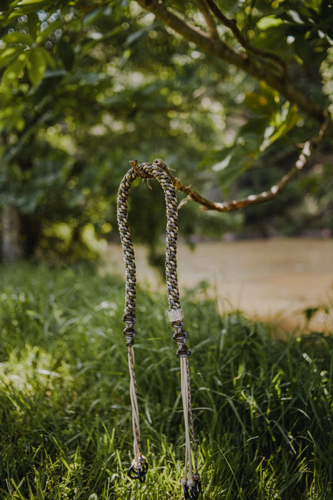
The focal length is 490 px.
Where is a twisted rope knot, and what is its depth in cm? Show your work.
Position in the image: (180, 341)
Edge pixels: (176, 324), (184, 356)
Span in pixels = √((184 − 176)² + (356 − 324)²) = 33 px
Real span ≈ 4.7 cm
Distance = focal length × real span ÷ span in pixels = 490 × 4.7 ÷ 33 = 69.8 cm
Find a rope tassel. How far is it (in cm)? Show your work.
Position in the image: (172, 313)
Edge pixels: (142, 163), (187, 498)
Span in pixels = √((187 − 142)² + (498 − 163)²) = 338 px
Real span ≈ 49.6 cm
Distance = focal length × real span ÷ span in pixels = 490 × 49.6 ÷ 338 = 71.9 cm
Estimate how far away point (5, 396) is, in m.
1.046
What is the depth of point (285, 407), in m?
0.972
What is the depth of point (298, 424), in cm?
95.1
